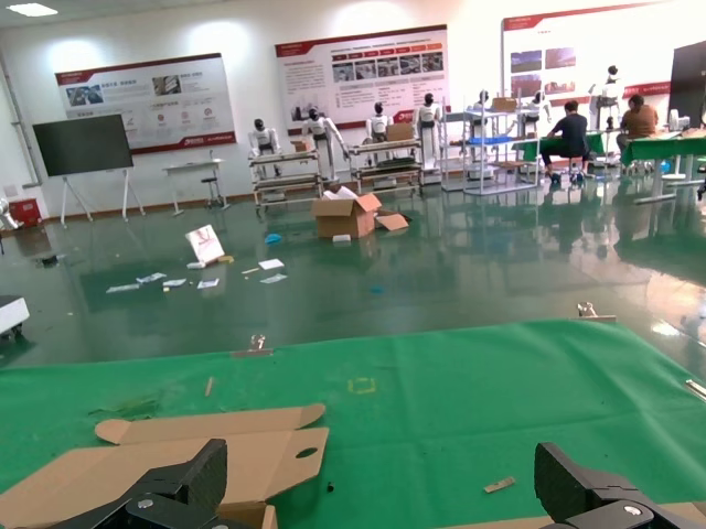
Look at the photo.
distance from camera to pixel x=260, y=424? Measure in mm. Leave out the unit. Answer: 566
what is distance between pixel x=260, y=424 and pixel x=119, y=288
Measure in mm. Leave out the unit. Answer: 3949
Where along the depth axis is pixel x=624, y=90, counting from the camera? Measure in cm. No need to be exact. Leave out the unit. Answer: 610
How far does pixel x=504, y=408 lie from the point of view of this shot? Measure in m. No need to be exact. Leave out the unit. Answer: 0.55
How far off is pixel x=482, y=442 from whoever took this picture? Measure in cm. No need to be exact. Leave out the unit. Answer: 49
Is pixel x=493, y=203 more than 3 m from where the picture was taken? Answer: yep
